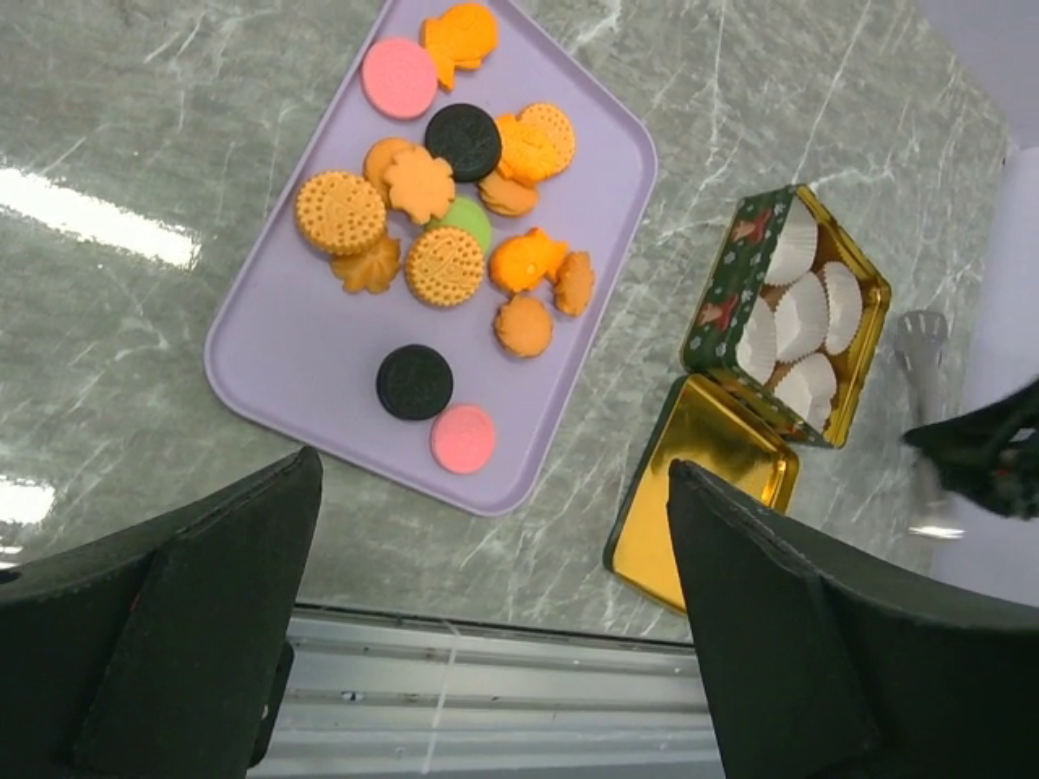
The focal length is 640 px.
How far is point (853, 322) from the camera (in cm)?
59.0
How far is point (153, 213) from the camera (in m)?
0.316
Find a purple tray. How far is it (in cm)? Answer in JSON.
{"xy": [297, 348], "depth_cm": 35.4}
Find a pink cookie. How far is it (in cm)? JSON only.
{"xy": [398, 72], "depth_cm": 36.9}
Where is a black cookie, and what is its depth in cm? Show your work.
Location: (463, 137)
Edges: (438, 111), (493, 169)
Apparent span = √((493 - 438)² + (169 - 111)²) = 80 px
True span ≈ 4.7 cm
Distance from the camera = focal length · true span / apparent span = 640 · 4.7 / 80 = 37.6 cm
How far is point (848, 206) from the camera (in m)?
0.636
